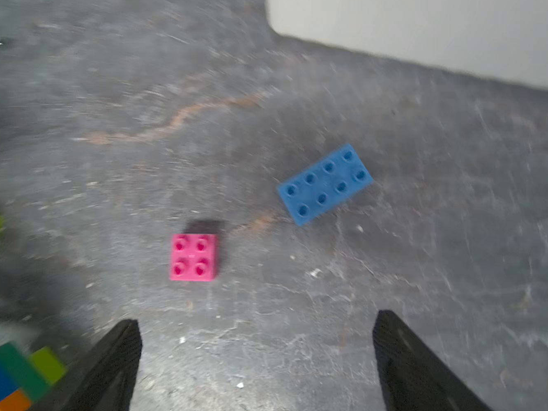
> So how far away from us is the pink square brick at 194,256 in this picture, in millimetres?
204 mm.
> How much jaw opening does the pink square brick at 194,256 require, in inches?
1.3 in.
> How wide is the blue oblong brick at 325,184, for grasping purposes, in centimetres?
3.3 cm.
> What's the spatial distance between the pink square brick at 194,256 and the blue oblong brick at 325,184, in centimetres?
10.9 cm.
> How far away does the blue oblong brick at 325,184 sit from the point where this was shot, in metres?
0.205 m.
